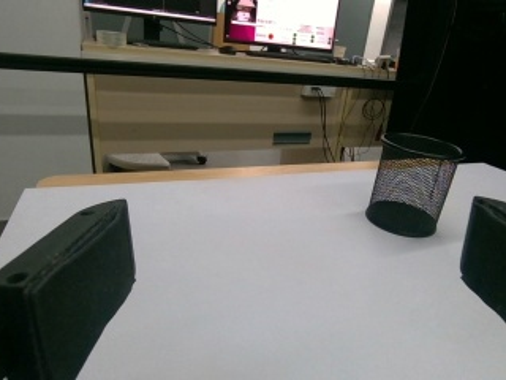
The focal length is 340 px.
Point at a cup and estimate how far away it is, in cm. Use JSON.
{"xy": [419, 159], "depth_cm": 35.1}
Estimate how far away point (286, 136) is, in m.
1.687
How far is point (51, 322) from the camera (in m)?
0.059
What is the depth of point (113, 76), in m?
1.284
